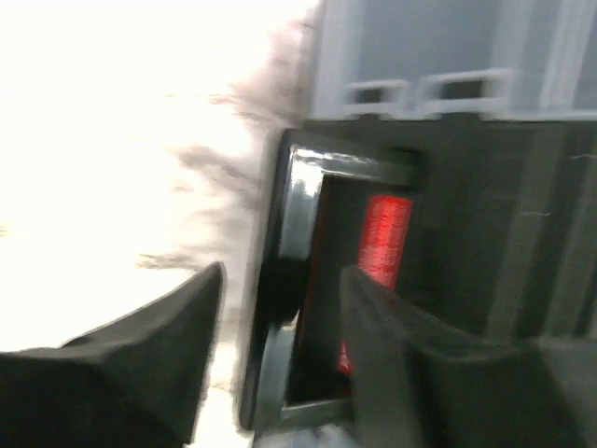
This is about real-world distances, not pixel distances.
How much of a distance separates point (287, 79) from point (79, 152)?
20.0cm

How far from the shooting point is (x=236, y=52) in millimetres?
337

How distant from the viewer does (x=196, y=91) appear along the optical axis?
1.083 ft

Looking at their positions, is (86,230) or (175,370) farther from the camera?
(86,230)

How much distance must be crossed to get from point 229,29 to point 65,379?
0.35 meters

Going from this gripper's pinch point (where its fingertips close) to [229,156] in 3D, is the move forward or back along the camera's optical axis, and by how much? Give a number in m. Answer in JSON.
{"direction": "forward", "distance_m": 0.205}

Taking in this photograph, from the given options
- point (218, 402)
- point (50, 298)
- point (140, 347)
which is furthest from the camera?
point (218, 402)

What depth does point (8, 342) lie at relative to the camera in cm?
31.2

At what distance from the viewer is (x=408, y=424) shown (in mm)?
69

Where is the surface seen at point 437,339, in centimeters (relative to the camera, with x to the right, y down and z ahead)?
(2.8, 2.3, 7.5)

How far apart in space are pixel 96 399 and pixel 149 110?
308mm

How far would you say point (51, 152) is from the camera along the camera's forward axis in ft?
0.97

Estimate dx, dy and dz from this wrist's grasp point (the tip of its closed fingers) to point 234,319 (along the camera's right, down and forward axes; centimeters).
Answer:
(-6.5, 7.9, 24.4)

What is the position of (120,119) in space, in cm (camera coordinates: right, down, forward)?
(-15.4, -9.4, 31.0)

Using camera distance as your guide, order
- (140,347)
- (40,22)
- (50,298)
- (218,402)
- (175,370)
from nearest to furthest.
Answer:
(140,347)
(175,370)
(40,22)
(50,298)
(218,402)

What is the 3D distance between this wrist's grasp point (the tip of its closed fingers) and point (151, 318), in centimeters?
6.7

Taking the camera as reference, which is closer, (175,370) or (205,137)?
(175,370)

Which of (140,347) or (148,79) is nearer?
(140,347)

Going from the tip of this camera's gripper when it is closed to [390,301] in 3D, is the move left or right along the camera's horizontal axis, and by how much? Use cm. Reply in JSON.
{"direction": "right", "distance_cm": 3.1}

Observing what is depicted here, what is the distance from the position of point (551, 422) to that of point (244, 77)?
14.07 inches

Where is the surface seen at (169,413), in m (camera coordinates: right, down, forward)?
(-0.032, 0.045, 0.089)

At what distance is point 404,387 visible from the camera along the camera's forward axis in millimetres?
70

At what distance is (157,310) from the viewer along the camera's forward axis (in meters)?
0.10

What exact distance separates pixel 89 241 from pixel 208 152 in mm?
132

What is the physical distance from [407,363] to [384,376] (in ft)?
0.06

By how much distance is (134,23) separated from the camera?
0.983 feet

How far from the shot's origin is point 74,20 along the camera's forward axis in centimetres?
28.3
